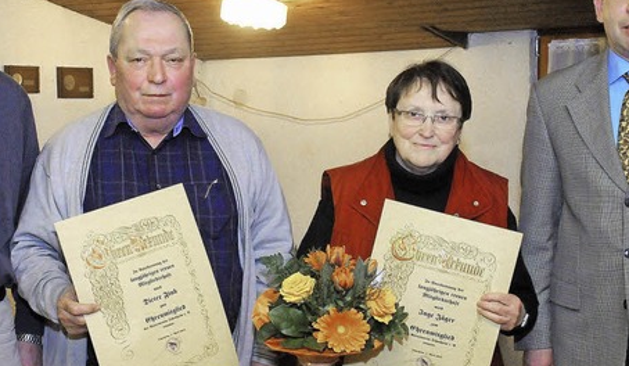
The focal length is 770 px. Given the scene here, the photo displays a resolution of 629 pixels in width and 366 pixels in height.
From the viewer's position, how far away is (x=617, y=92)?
192 cm

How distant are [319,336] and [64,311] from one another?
1.85ft

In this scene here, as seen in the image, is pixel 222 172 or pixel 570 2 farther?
pixel 570 2

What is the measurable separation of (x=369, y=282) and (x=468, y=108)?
53 cm

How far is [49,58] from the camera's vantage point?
535 cm

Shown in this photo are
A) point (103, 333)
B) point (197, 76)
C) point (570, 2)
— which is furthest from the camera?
point (197, 76)

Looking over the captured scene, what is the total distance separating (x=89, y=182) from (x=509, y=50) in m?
3.98

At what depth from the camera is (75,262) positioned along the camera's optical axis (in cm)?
166

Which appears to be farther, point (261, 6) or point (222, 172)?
point (261, 6)

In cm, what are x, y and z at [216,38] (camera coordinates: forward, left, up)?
(583, 74, 110)

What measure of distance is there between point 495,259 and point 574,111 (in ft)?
1.45

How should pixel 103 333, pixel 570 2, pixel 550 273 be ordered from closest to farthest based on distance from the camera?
pixel 103 333 < pixel 550 273 < pixel 570 2

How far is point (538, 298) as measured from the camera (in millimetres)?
1980

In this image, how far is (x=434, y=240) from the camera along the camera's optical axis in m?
1.79

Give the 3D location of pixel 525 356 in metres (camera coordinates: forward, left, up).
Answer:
(2.07, -0.56, -0.46)

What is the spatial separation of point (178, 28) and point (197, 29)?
157 inches

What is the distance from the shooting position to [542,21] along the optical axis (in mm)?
4831

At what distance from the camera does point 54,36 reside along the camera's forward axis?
17.6 ft

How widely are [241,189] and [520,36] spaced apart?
3.77 meters

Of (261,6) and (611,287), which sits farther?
(261,6)

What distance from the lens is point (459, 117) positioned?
1874 mm

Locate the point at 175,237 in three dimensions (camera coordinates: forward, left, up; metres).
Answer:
(1.74, 0.32, -0.12)

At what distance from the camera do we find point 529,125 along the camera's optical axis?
6.69 feet
